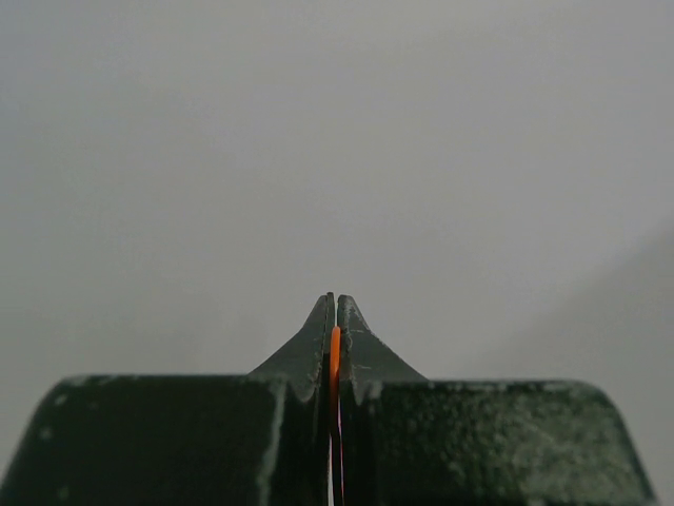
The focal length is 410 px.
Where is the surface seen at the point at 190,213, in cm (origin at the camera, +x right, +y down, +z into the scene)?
(-8.5, -2.4, 23.2)

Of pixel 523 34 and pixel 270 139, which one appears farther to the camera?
pixel 523 34

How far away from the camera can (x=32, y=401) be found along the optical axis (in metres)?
0.24

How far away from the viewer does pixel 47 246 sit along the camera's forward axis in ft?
0.71

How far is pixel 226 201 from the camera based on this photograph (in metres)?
0.24

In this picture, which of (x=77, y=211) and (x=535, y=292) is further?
(x=535, y=292)

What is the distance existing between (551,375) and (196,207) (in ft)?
1.08

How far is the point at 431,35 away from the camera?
237 millimetres

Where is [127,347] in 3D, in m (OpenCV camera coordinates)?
(-0.129, 0.055, 0.247)

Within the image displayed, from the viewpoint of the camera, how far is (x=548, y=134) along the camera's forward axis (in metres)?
0.28

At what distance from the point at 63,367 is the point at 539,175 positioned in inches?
13.10

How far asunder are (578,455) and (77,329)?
0.27 meters

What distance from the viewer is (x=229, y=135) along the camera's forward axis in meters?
0.22

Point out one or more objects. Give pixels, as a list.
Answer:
- thin orange wire (335, 353)

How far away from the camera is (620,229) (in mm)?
332

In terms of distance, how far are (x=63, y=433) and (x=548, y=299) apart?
0.36 m

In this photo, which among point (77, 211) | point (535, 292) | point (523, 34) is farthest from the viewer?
point (535, 292)

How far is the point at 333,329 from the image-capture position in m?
0.11
